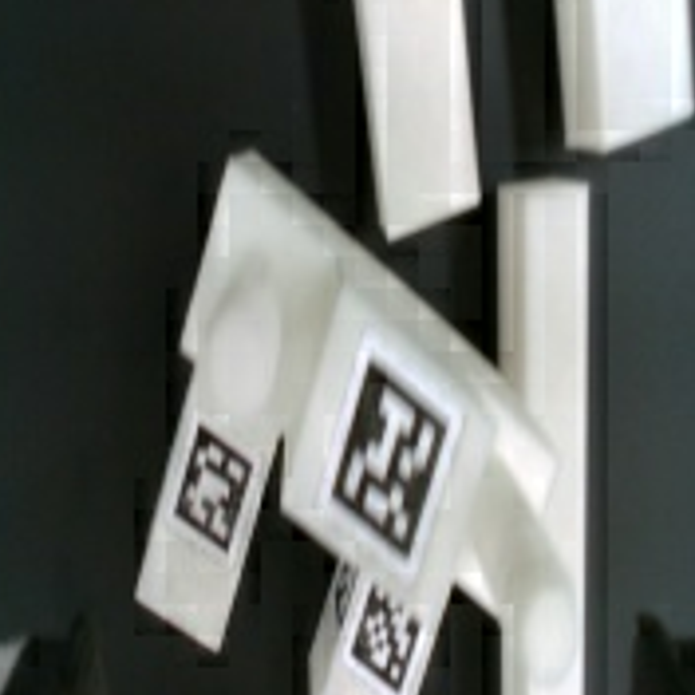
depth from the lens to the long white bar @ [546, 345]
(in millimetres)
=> 212 mm
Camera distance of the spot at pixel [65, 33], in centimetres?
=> 21.8 cm
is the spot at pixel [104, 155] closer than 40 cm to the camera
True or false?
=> True
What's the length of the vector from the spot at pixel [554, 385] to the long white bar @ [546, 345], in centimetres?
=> 0.8 cm
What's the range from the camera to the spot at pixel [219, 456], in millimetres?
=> 207 mm
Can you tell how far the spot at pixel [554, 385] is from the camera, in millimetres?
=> 213 mm
